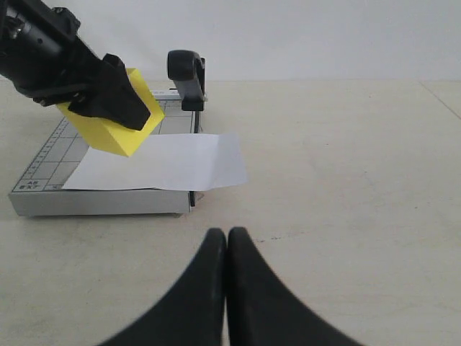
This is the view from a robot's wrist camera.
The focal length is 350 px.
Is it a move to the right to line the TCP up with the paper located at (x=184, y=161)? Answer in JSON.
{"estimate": false}
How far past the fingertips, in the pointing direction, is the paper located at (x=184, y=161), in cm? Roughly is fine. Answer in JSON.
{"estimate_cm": 27}
